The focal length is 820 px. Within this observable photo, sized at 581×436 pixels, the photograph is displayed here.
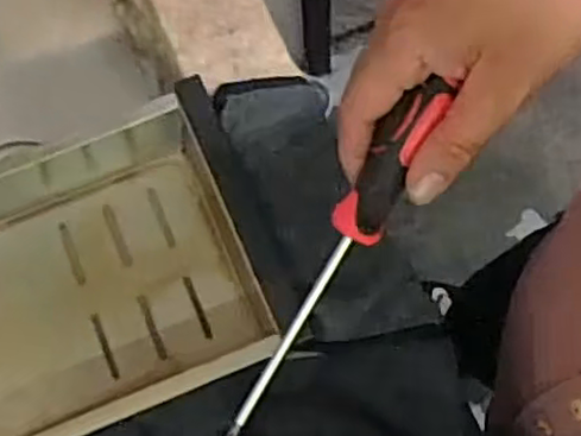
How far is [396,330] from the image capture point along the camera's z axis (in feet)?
1.701

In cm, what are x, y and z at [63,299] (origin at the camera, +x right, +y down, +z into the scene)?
(-15.9, 5.8, 58.3)

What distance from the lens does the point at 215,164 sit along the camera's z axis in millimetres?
557

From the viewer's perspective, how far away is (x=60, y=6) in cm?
93.2

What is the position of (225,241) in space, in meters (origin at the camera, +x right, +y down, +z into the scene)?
(-0.045, 0.017, 0.571)

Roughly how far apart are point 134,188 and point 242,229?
109 millimetres

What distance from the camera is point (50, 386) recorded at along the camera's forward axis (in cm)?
56.0

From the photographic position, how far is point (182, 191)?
608 mm

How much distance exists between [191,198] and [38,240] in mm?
112

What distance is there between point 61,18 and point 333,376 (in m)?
0.608

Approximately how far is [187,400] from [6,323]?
15.9 cm

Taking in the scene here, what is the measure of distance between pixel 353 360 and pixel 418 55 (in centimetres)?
23.2

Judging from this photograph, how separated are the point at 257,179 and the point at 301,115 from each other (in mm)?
60

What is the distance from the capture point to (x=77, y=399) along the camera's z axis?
557mm

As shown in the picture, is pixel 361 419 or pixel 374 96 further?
pixel 361 419

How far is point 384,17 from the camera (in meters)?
0.348

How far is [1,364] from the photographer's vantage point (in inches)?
22.39

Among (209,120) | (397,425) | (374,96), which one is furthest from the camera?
(209,120)

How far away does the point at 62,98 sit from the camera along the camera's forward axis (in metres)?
0.907

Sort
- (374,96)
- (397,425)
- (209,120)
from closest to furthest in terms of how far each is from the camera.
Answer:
(374,96) → (397,425) → (209,120)

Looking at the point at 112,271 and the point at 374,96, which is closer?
the point at 374,96

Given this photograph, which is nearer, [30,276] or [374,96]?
[374,96]

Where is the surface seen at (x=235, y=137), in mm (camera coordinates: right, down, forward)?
(-37, -55, 568)
